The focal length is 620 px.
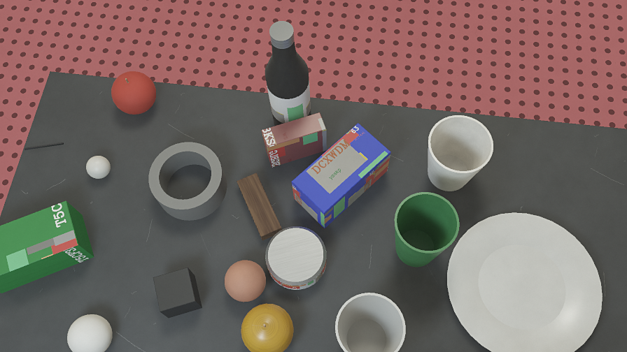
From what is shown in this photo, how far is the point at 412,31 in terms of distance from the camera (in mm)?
2056

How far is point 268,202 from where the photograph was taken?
90.4 centimetres

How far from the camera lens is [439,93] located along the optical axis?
6.434ft

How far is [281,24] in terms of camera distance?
2.530 ft

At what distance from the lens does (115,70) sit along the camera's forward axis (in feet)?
6.656

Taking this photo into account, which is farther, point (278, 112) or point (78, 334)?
point (278, 112)

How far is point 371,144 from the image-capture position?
0.882 m

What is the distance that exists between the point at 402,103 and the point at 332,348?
1.229 meters

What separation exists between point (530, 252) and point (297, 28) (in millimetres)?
1382

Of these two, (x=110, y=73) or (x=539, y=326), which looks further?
(x=110, y=73)

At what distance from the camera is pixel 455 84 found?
6.471 feet

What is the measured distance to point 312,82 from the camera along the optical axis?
199.0cm

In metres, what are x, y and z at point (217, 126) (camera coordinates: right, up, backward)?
(-0.152, 0.078, -0.979)

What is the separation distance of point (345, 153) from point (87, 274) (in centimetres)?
40.8

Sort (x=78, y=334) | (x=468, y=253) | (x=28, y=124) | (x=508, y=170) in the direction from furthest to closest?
(x=28, y=124), (x=508, y=170), (x=468, y=253), (x=78, y=334)

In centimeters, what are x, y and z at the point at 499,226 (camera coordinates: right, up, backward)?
(26.6, -7.3, -88.9)

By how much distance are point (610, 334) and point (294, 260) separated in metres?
0.438

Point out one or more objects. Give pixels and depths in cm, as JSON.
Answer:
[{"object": "ball", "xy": [98, 167], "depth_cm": 92.1}, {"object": "cup", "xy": [457, 151], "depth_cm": 93.2}]
